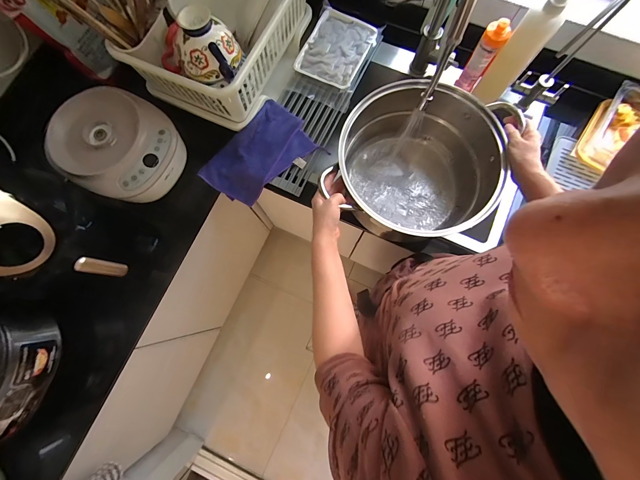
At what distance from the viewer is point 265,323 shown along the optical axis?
4.418ft

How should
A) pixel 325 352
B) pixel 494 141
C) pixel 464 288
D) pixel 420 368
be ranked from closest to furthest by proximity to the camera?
pixel 420 368 < pixel 464 288 < pixel 325 352 < pixel 494 141

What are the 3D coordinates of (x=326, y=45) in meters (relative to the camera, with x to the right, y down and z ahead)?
(0.016, -0.505, 0.743)

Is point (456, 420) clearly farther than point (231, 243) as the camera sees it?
No

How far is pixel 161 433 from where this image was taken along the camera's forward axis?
119.9cm

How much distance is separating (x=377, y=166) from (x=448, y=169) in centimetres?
17.3

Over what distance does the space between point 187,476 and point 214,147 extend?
1353 millimetres

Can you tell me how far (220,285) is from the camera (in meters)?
1.304

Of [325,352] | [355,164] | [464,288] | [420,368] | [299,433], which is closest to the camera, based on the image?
[420,368]

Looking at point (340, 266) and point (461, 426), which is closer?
point (461, 426)

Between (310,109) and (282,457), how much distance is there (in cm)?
137.4

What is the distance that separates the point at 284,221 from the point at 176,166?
2.259 feet

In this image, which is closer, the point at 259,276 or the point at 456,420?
the point at 456,420

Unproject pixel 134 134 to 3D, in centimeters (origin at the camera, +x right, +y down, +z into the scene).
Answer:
(-41.9, -23.9, 64.8)

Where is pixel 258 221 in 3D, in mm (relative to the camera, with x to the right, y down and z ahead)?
(-281, -84, 1308)

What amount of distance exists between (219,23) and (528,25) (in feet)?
1.946

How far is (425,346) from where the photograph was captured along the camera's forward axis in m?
0.244

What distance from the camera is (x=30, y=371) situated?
54.4 cm

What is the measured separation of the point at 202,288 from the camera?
1270 millimetres

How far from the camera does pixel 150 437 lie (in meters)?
1.173

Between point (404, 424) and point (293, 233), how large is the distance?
46.81 inches

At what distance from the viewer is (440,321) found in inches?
10.25

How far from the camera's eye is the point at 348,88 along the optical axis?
72.1 centimetres
